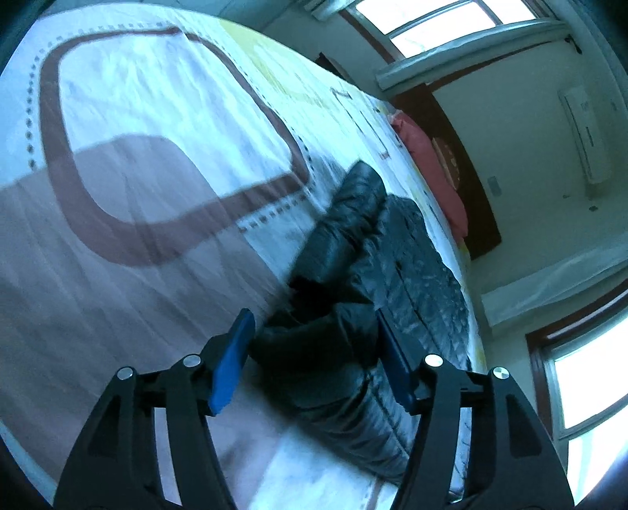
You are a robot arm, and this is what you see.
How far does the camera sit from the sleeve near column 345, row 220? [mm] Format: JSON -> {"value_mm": 205}
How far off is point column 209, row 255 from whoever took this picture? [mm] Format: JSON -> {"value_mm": 129}
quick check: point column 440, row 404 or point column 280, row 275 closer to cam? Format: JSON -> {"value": "point column 440, row 404"}
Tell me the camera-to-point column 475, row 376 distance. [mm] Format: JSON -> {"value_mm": 65}
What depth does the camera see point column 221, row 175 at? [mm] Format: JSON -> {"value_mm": 158}
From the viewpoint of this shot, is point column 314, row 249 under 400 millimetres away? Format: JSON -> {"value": true}
